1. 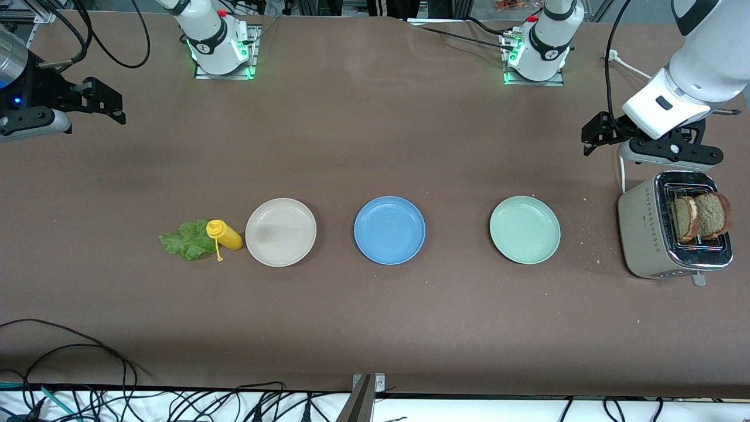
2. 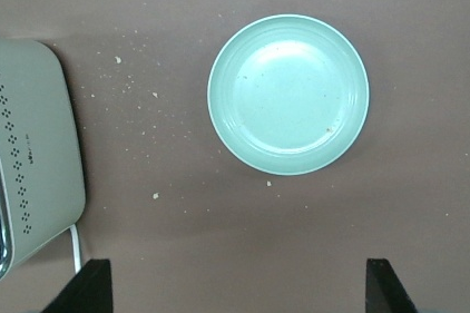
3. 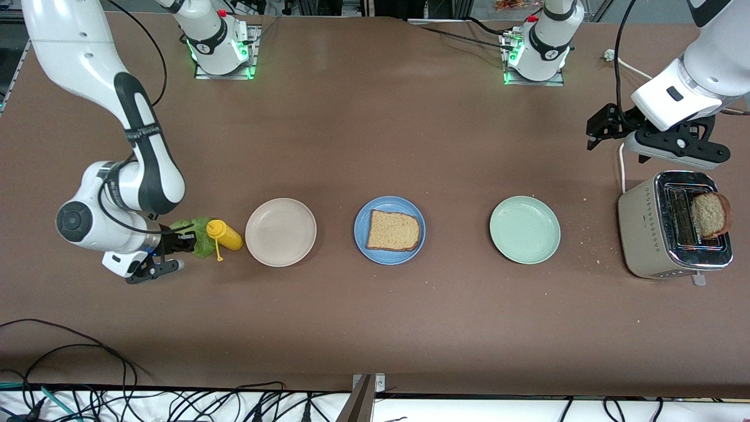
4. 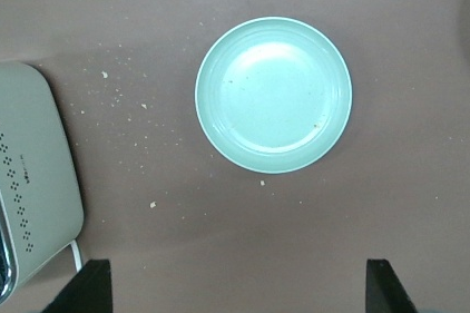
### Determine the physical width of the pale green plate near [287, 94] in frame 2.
About 20 cm, judging by the image.

